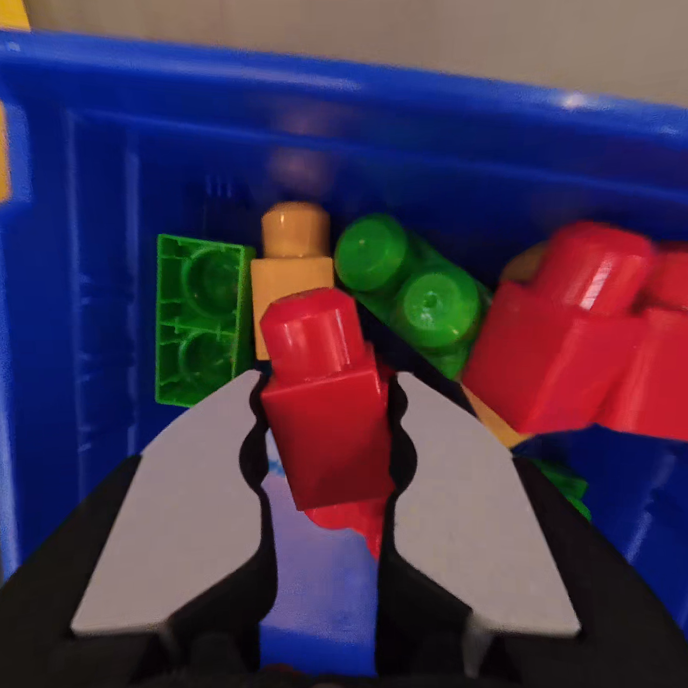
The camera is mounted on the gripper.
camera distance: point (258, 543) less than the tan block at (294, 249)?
yes
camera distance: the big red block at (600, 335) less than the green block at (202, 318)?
yes
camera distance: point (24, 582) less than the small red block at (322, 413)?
yes
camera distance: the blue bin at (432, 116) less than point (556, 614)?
no
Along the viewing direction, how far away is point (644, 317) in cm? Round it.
13
